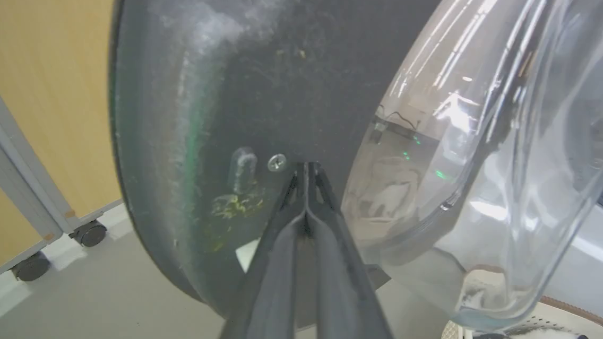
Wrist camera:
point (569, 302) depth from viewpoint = 45.8cm
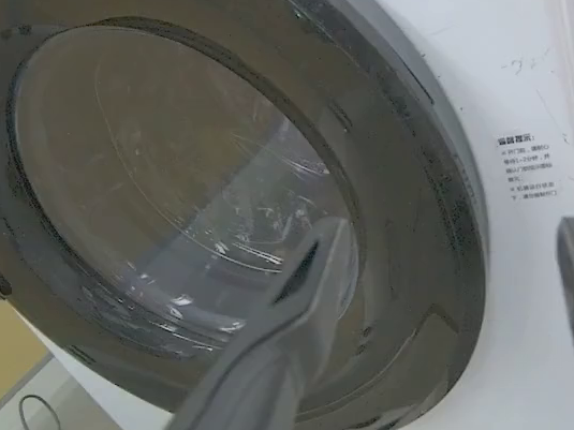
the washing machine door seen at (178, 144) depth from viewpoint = 48.9cm
